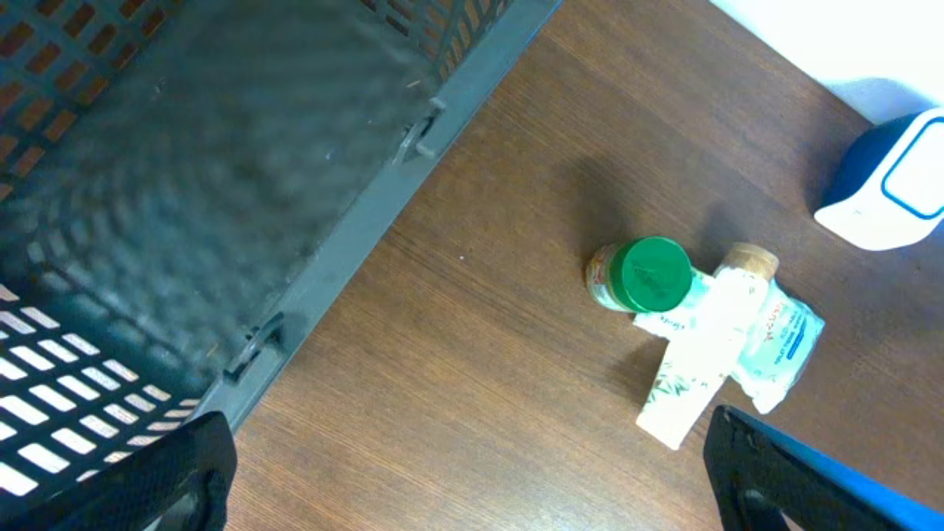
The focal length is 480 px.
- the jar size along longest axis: 95 mm.
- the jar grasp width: 61 mm.
